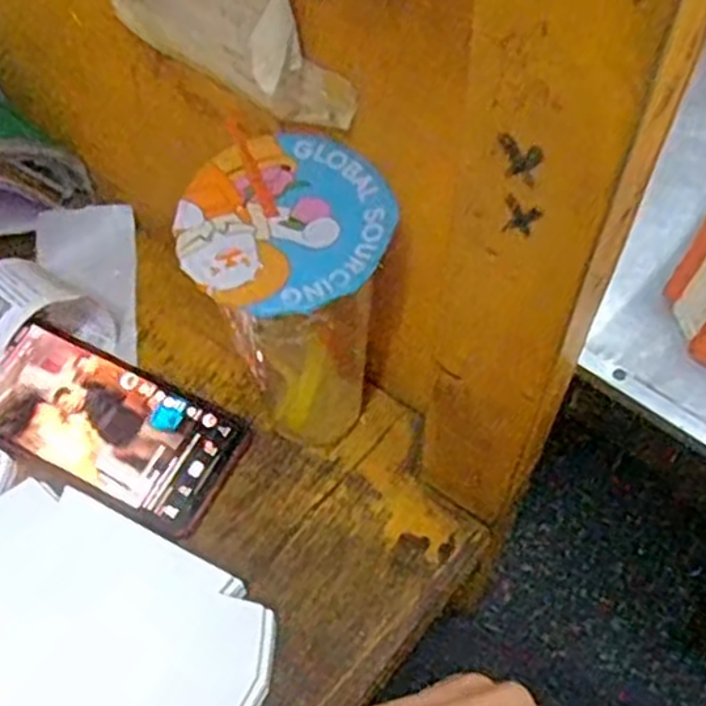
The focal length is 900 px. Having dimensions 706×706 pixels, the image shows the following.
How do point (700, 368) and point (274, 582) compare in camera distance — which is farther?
point (700, 368)

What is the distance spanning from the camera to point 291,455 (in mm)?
513

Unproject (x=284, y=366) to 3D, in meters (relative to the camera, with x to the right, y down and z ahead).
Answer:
(-0.036, 0.007, 0.473)

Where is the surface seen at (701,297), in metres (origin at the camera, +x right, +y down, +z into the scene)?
(0.205, -0.032, 0.539)

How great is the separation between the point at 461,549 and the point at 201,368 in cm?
18.9

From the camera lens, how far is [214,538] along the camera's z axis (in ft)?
1.600

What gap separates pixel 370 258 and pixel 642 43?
0.524 ft

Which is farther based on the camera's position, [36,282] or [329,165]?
[36,282]

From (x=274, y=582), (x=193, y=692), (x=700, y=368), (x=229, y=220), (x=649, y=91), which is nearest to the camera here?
(x=649, y=91)

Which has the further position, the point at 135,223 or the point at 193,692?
the point at 135,223

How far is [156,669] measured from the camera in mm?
442

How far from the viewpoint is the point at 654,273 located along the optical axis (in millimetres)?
602

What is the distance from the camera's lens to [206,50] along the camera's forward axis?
1.353ft

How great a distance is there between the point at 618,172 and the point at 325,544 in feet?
0.949

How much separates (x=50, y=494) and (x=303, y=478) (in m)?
0.141

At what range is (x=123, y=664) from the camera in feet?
1.457

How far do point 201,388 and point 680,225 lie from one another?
337mm

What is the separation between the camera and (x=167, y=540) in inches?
18.80

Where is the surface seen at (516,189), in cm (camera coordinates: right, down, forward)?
(5.1, -5.1, 28.7)

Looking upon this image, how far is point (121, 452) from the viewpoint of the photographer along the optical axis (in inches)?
19.89

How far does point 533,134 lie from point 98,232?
0.389 m

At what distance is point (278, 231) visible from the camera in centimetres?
37.5

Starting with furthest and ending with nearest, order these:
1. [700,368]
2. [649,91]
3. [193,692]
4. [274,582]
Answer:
[700,368]
[274,582]
[193,692]
[649,91]
